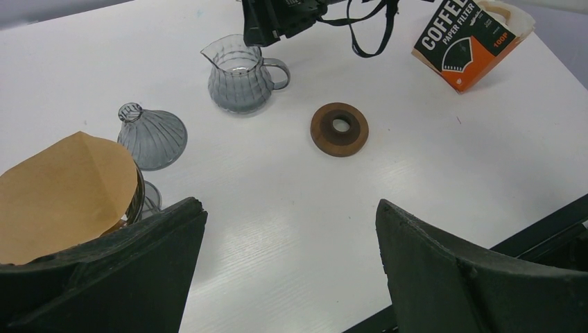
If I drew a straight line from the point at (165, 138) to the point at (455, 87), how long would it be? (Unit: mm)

From the point at (165, 138) to the point at (455, 87) it is 532 mm.

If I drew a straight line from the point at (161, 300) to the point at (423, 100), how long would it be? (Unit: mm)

From the point at (161, 300) to the point at (423, 100) it is 567 mm.

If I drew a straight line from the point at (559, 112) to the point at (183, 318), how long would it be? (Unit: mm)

From the point at (559, 112) to the point at (183, 318) it is 757 mm.

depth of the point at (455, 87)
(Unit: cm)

From the viewpoint of this photo, the point at (455, 87) is 57.3 cm away.

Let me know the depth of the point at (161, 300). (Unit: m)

Relative to the camera, the point at (161, 300) sits at a depth of 0.105 m.

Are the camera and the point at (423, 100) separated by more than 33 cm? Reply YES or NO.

YES.

